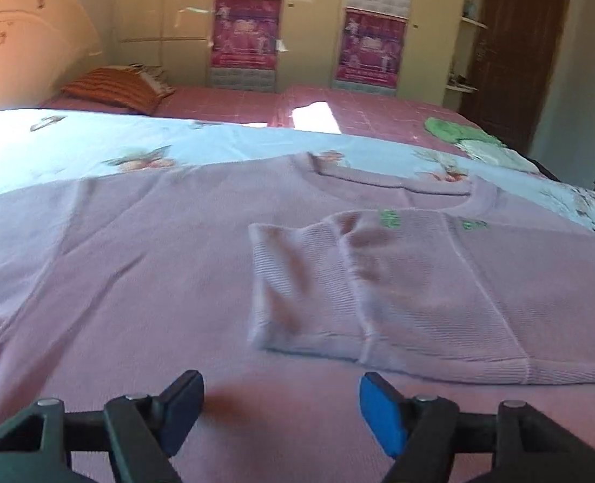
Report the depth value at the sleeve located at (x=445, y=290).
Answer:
~0.232 m
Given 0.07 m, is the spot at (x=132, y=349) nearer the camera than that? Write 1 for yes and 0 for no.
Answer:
0
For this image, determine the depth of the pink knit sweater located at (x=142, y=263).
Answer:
~0.216 m
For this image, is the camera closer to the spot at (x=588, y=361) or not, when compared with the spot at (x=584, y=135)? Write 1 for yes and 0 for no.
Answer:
1
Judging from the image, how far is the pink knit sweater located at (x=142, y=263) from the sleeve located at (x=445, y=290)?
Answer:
~0.179 m
